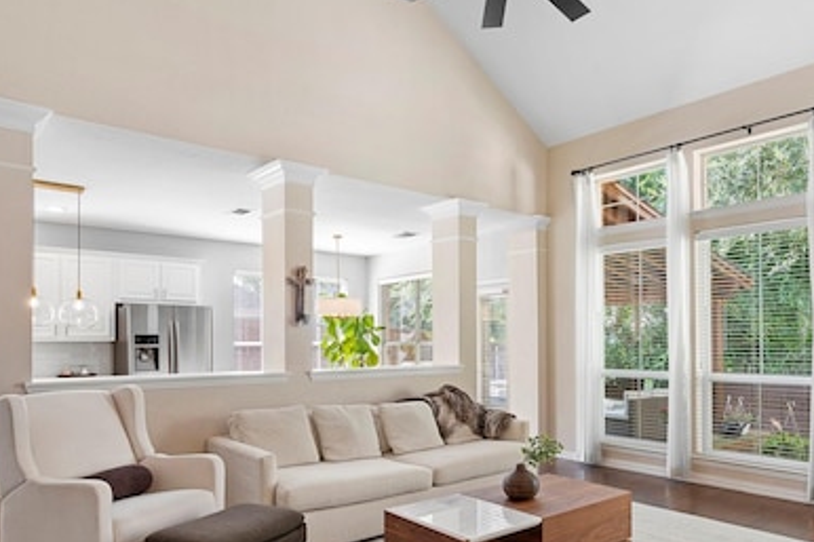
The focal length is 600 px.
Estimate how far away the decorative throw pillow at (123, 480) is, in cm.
323.8
